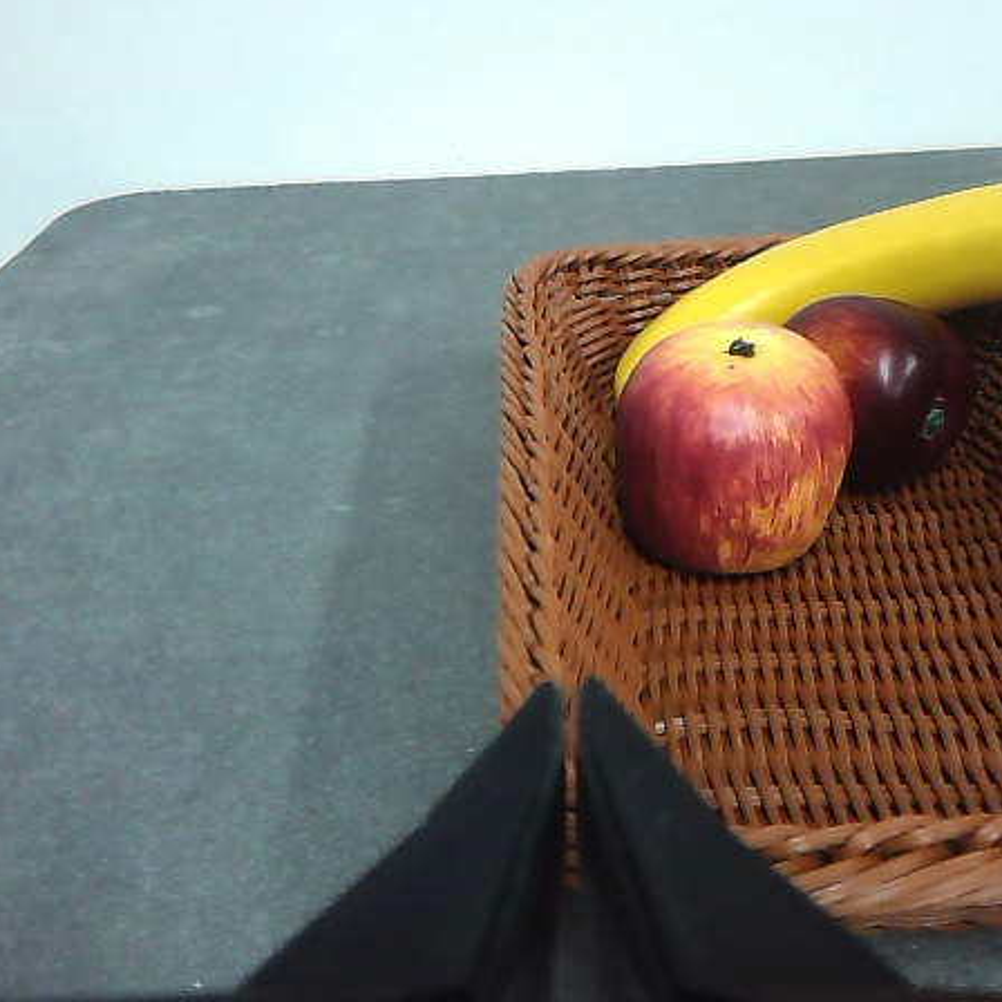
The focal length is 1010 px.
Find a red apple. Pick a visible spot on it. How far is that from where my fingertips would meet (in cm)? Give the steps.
Where the fingertips would meet: at (579, 710), depth ≈ 12.3 cm
Red apple: at (736, 419), depth ≈ 27.8 cm
Ahead = object depth - fingertip depth = 27.8 - 12.3 = 15.5 cm
Right of the fingertips ≈ 4.4 cm
Down from the fingertips ≈ -4.3 cm
Distance = sqrt(ahead^2 + right^2 + down^2) = sqrt(15.5^2 + 4.4^2 + (-4.3)^2) = 16.7 cm
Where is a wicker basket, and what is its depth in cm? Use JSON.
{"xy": [989, 712], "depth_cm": 26.7}
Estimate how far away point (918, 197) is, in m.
0.637
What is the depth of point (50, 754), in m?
0.273
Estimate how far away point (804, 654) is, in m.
0.287
